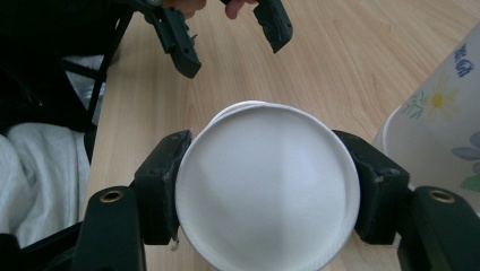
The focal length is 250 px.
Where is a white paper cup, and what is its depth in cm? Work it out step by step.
Location: (267, 197)
Endpoints: (177, 185), (358, 188)
Size in pixels = sqrt((358 - 177)^2 + (188 - 185)^2) = 181 px
Real size: about 5.4 cm
Distance from the camera = focal length * real size / size in pixels = 250 * 5.4 / 181 = 7.5 cm
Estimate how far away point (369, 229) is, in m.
0.07
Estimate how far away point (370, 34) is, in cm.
33.4
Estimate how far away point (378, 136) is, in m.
0.15
